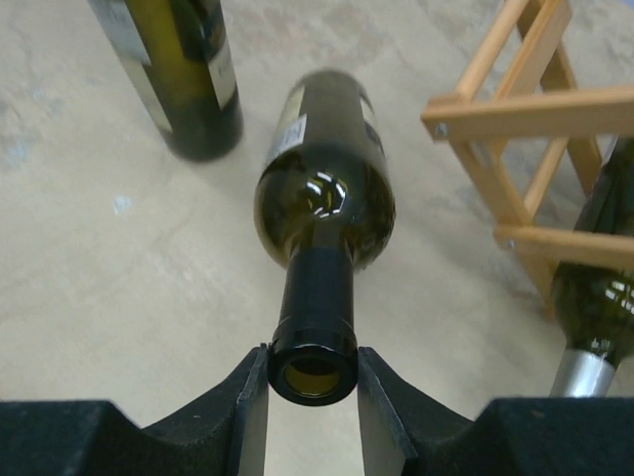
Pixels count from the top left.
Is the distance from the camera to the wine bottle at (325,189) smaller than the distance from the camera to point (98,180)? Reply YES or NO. YES.
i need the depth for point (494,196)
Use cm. Roughly 27.2 cm from the viewpoint.
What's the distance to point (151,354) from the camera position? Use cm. About 34.2 cm from the camera.
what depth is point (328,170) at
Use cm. 18.7 cm, roughly.
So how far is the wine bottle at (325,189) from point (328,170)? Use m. The distance is about 0.008 m.
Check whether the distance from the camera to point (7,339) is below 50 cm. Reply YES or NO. YES.
